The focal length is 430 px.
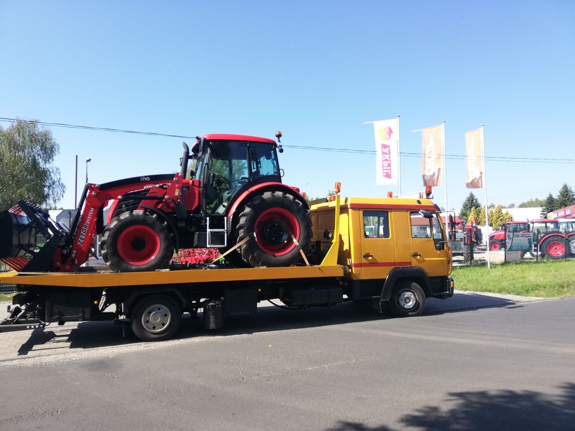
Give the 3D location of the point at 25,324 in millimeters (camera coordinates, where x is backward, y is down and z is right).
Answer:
(-7242, 1842, -4409)

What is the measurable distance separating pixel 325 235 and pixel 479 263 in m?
15.6

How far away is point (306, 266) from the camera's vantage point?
8.53 metres

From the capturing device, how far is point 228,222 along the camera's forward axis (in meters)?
8.16

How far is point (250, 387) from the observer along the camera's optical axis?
17.1 feet

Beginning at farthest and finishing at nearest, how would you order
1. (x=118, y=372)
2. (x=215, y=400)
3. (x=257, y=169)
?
1. (x=257, y=169)
2. (x=118, y=372)
3. (x=215, y=400)

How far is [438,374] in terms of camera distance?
18.4 ft

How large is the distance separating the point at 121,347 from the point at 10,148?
2980 centimetres

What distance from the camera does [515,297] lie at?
13.2 meters

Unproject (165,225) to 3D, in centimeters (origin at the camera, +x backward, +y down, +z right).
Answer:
(-766, 17, -217)

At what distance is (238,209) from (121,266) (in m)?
2.31

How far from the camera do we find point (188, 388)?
17.0 feet

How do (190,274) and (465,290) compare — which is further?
(465,290)

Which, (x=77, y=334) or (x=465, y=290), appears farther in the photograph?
(x=465, y=290)

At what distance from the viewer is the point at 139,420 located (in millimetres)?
4246

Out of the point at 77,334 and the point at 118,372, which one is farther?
the point at 77,334

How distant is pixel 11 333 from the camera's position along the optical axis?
28.3 feet

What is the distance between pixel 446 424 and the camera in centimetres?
409

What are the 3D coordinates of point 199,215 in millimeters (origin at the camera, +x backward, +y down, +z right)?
(-8305, -5, -1698)

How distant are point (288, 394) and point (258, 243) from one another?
374 cm

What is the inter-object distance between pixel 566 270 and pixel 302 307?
14.5 metres

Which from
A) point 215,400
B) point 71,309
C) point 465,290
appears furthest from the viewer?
point 465,290

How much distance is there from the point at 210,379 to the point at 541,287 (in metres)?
12.8
